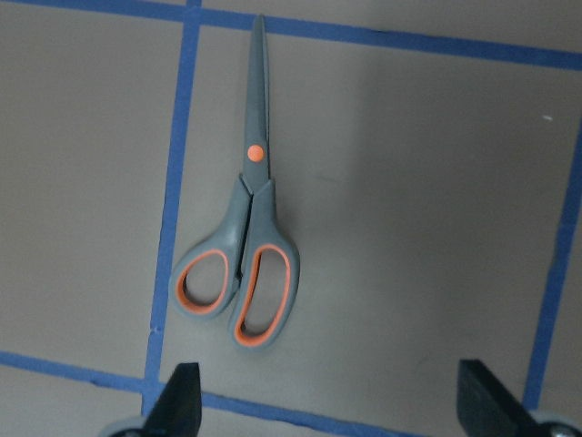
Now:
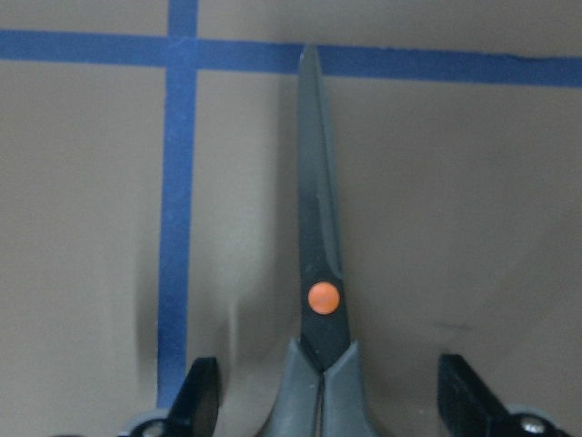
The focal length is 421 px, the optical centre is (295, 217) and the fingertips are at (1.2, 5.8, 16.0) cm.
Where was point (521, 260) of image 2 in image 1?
[366, 143]
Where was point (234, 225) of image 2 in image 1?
[213, 112]
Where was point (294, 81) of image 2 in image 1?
[250, 34]
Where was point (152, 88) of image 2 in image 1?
[175, 33]
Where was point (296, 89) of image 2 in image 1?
[251, 37]
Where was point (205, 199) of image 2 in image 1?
[198, 97]
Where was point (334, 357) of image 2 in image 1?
[259, 185]
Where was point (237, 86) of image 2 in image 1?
[221, 36]
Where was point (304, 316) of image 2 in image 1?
[244, 162]
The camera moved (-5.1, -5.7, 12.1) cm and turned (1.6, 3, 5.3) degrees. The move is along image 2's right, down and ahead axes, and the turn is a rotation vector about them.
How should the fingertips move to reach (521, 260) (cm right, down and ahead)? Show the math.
In image 1: (366, 143)
Lens distortion: small
Corrected for the turn = (366, 143) rotated by (-1.6, -3, -5.3) degrees = (337, 150)
Shift in x = 337 - 521 = -184 px
Pixels from centre = 337 - 295 = 42 px
Depth = (focal length * move right - pixels from centre * move ahead) / shift = (421 * (-5.1) - 42 * 12.1) / (-184) = (-2147.1 - 508.2) / (-184) = -2655.3 / (-184) = 14.4 cm
Right of the camera = (x - centre x) * depth / focal length = (521 - 295) * 14.4 / 421 = 7.7 cm
Down from the camera = (y - centre y) * depth / focal length = (260 - 217) * 14.4 / 421 = 1.5 cm
Offset = (right, down, depth) - fingertips = (7.7, 1.5, 14.4) - (1.2, 5.8, 16.0) = (6.5, -4.3, -1.6) cm
Between the fingers? no
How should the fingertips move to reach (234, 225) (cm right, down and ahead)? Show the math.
In image 1: (213, 112)
Lens distortion: small
Corrected for the turn = (213, 112) rotated by (-1.6, -3, -5.3) degrees = (182, 132)
Shift in y = 132 - 225 = -93 px
Pixels from centre = 132 - 217 = -85 px
Depth = (focal length * move down - pixels from centre * move ahead) / shift = (421 * (-5.7) - (-85) * 12.1) / (-93) = (-2399.7 - (-1028.5)) / (-93) = -1371.2 / (-93) = 14.7 cm
Right of the camera = (x - centre x) * depth / focal length = (234 - 295) * 14.7 / 421 = -2.1 cm
Down from the camera = (y - centre y) * depth / focal length = (225 - 217) * 14.7 / 421 = 0.3 cm
Offset = (right, down, depth) - fingertips = (-2.1, 0.3, 14.7) - (1.2, 5.8, 16.0) = (-3.3, -5.5, -1.3) cm
Between the fingers? no
